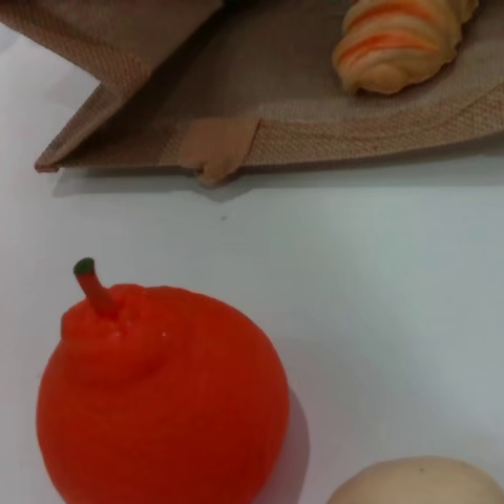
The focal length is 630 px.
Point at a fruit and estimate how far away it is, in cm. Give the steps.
Pixel: (159, 393)
Opposite edges: (44, 370), (283, 440)
Apparent span = sqrt((283 - 44)^2 + (440 - 370)^2) = 249 px
Real span: about 8.7 cm
Depth = focal length * real span / apparent span = 630 * 8.7 / 249 = 22.0 cm
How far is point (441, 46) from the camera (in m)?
0.339
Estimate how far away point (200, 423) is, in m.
0.204
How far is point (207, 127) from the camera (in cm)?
36.8
